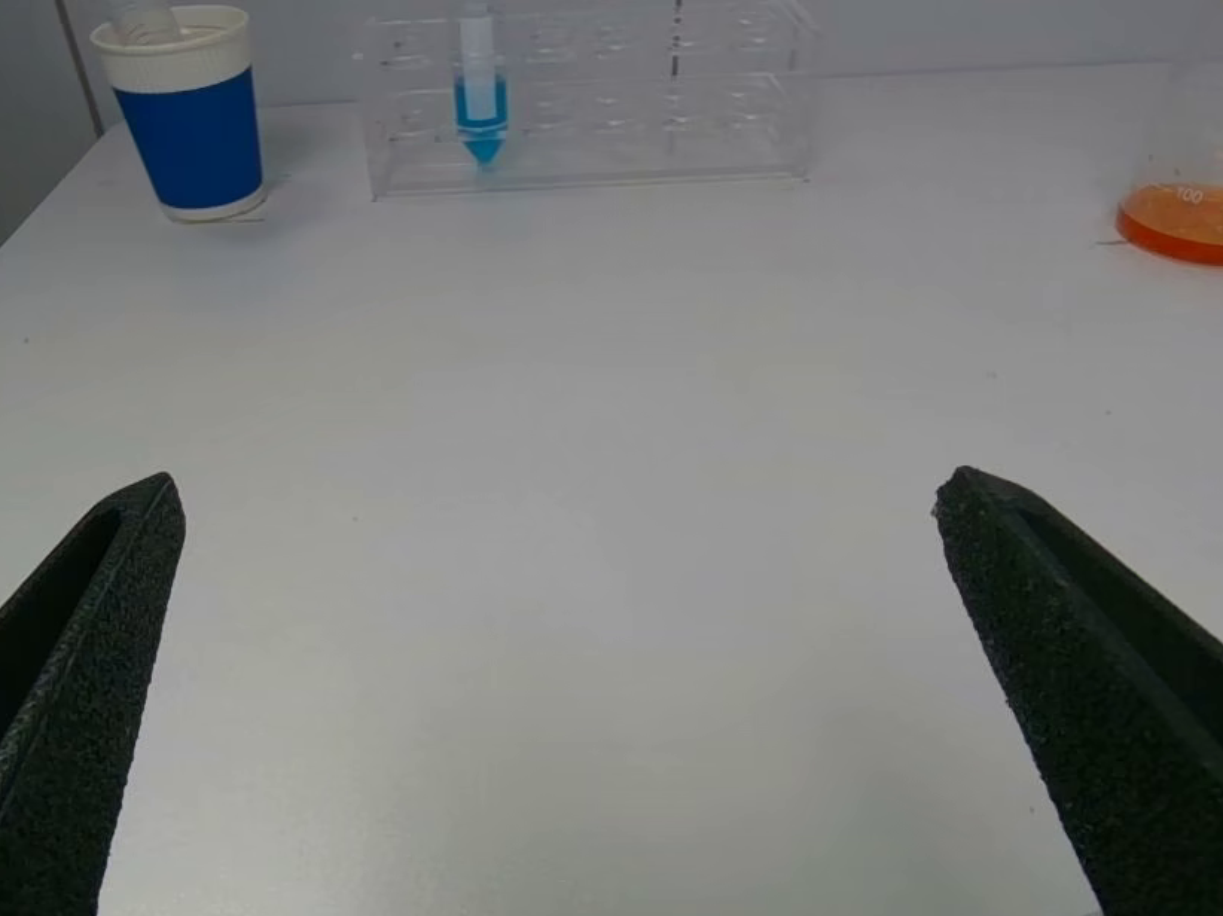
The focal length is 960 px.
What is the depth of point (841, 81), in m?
0.65
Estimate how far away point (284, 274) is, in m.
0.47
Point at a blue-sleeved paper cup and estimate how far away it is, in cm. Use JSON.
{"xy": [185, 79], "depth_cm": 46.4}
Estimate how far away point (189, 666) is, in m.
0.28
